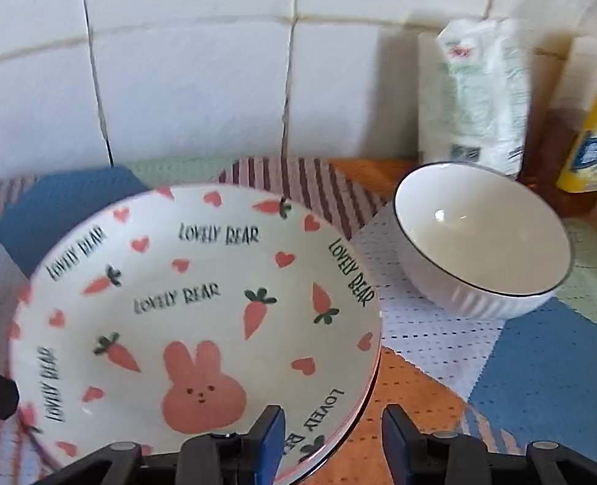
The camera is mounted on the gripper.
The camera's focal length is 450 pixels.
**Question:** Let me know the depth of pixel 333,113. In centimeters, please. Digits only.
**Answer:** 36.5

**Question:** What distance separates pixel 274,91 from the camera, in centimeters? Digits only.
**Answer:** 34.7

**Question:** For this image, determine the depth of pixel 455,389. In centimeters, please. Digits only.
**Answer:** 23.6

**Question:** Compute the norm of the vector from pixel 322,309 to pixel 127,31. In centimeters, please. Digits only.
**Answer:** 24.5

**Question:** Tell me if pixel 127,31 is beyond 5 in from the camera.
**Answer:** Yep.

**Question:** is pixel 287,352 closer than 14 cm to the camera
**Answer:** Nope.

